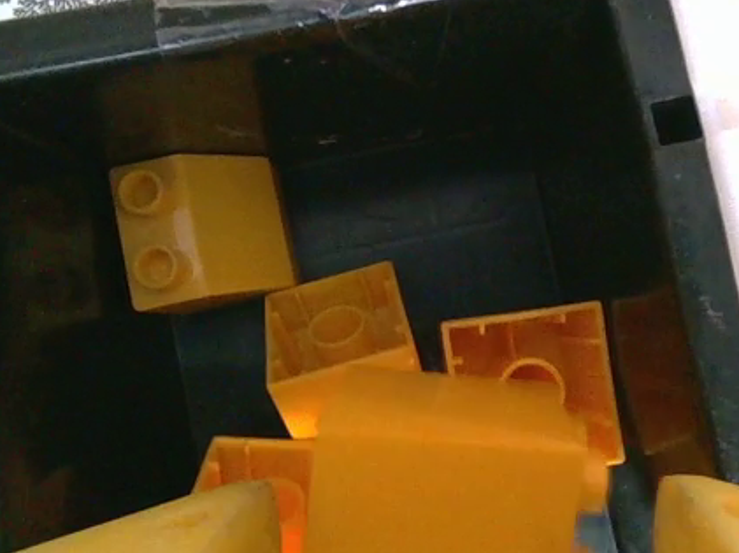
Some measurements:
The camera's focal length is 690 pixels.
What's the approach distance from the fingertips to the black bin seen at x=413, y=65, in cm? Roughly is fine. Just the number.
6

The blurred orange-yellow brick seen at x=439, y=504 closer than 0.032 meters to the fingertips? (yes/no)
yes

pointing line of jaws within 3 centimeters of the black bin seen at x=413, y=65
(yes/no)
no

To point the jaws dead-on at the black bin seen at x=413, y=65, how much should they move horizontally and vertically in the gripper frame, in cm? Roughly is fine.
1 to the left, 5 up

